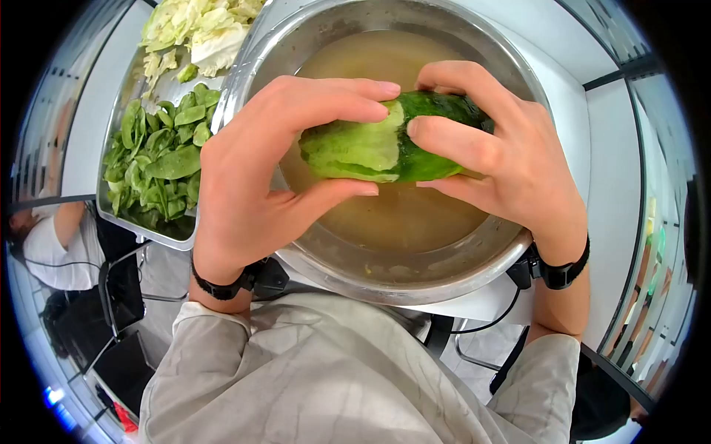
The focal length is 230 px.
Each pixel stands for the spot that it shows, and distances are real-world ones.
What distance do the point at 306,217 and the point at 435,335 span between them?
367 millimetres

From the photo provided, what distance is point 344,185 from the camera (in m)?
0.140

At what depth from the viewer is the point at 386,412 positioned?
164mm

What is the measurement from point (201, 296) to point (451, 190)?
327 millimetres

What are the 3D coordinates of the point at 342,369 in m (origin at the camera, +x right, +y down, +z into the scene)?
(-0.013, 0.146, 0.208)

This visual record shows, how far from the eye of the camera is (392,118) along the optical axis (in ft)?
0.362

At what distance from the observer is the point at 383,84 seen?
0.103 m

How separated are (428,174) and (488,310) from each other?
0.251 metres

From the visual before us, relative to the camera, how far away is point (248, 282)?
220mm

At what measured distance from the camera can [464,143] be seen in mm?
84

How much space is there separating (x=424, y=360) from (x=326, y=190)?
0.215 metres

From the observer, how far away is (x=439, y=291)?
0.177 m

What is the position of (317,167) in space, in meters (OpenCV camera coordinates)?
(-0.021, -0.036, 0.125)

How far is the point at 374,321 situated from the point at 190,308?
0.263 meters

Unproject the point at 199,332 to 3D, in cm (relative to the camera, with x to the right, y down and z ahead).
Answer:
(-19.3, 12.6, 21.5)

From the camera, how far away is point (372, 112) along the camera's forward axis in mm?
90

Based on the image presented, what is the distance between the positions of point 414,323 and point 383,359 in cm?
17.8

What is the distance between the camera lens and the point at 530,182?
103 millimetres
